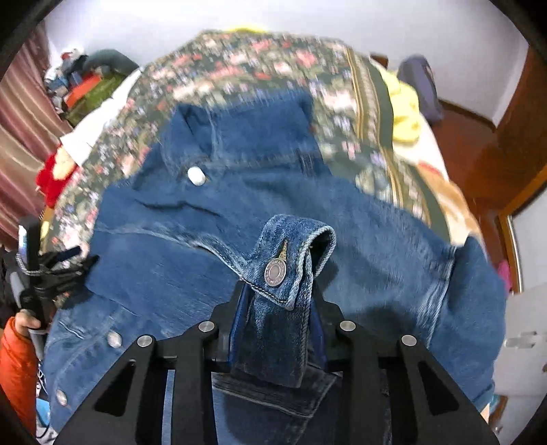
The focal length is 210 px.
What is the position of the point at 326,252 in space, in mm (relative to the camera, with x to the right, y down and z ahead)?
(30, 12, 119)

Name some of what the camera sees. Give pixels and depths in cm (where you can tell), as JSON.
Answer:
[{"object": "orange sleeve", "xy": [15, 359]}, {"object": "jacket", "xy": [154, 260], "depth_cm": 18.0}, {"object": "denim cuff", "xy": [294, 246]}, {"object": "wooden floor", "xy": [479, 154]}, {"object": "metal button", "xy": [275, 272]}]

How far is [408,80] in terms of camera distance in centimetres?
85.1

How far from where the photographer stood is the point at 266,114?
195 millimetres

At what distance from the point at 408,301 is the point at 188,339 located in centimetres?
14.0

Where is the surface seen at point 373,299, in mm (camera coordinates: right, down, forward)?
(72, 50, 135)

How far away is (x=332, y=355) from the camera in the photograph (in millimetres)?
63

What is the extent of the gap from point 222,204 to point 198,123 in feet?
0.409

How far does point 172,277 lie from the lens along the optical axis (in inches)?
6.71

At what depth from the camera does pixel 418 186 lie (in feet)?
0.574

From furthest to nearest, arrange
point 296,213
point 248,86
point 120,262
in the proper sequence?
point 248,86 → point 120,262 → point 296,213

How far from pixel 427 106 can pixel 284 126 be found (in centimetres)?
130.0

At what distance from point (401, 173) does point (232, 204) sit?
0.174 m

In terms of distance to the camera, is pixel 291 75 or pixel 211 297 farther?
pixel 291 75

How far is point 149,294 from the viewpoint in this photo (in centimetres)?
16.6

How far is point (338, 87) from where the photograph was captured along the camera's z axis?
29.3cm

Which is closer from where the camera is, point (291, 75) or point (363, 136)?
point (363, 136)

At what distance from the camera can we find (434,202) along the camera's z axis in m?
0.167
